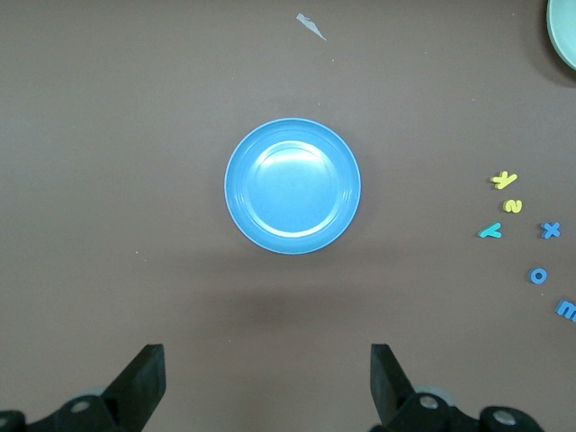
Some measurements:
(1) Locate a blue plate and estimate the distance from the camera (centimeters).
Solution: column 292, row 187, 52.2 cm
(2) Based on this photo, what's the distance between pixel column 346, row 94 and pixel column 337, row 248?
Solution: 23.3 cm
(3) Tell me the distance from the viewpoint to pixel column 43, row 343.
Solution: 55.8 cm
